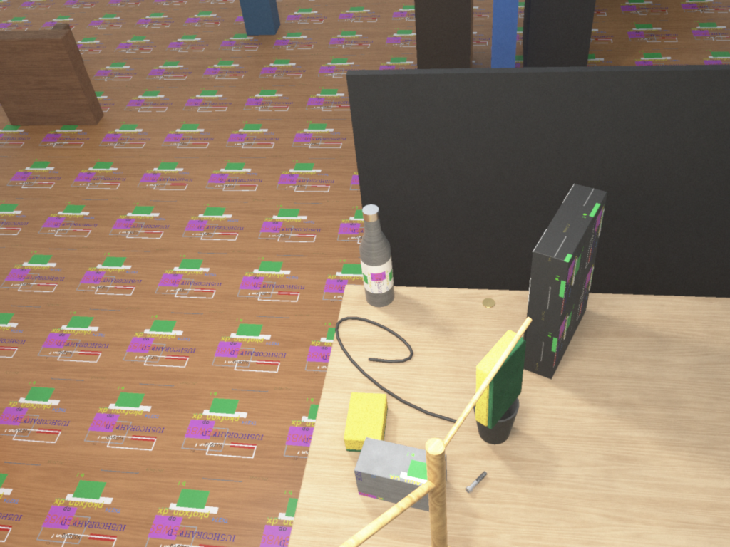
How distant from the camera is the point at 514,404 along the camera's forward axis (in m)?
1.177

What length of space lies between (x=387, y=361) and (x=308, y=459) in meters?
0.242

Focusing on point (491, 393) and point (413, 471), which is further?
point (413, 471)

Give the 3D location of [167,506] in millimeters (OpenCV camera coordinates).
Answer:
(-541, 640, 1961)

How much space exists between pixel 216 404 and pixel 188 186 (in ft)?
3.867

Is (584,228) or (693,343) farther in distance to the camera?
(693,343)

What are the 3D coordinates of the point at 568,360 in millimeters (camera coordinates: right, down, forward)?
(374, 160, 1313)

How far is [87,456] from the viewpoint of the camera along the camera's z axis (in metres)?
2.103

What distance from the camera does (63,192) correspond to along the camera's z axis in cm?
308.4

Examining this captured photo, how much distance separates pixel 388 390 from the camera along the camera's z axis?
4.247ft

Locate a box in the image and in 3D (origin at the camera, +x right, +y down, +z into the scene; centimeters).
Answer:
(562, 278), at (30.8, 0.8, 111.3)

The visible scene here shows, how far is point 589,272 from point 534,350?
175mm

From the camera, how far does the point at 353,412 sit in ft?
4.027

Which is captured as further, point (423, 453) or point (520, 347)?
point (423, 453)

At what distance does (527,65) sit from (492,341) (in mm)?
2166

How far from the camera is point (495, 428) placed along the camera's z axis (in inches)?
45.43

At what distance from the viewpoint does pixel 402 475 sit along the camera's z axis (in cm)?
109.2

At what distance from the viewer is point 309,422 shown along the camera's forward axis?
2.118 metres
